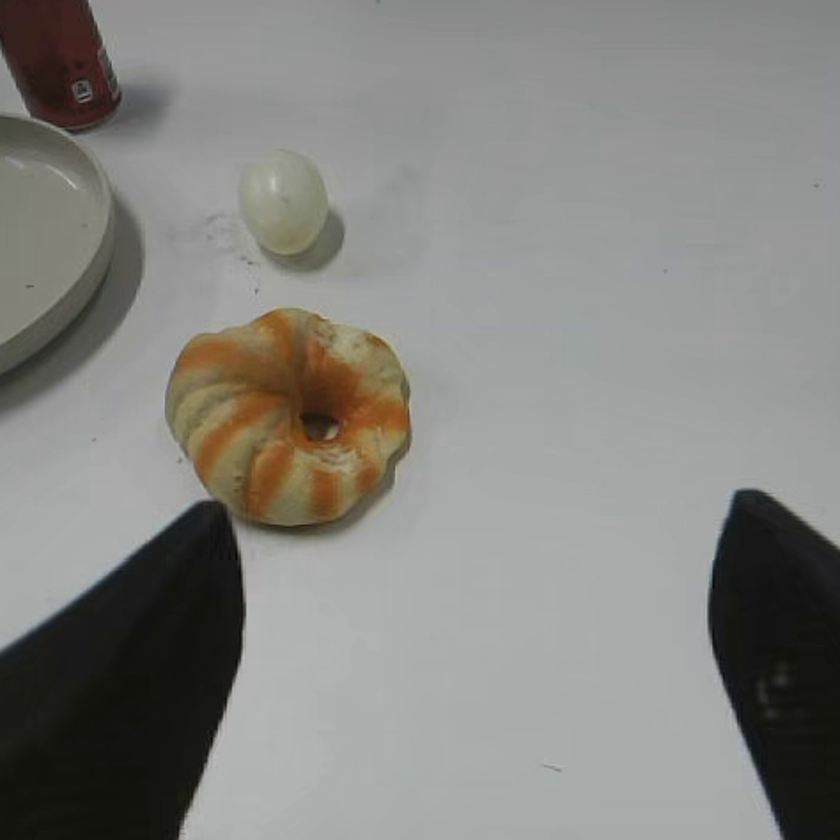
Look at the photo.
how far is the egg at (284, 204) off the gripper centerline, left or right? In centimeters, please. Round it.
Around 10 centimeters left.

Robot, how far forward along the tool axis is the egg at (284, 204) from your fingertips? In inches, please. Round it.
14 inches ahead.

